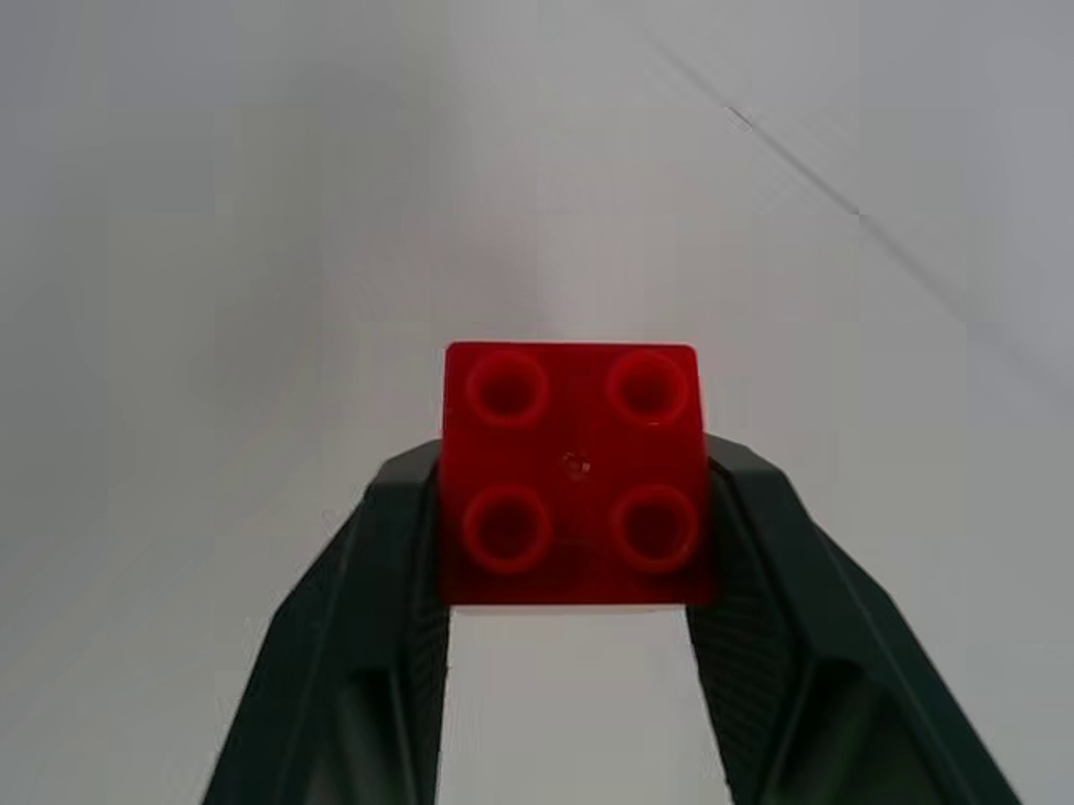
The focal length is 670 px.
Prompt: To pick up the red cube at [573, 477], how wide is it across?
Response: Around 3.1 centimeters

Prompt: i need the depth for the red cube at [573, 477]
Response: Around 7.7 centimeters

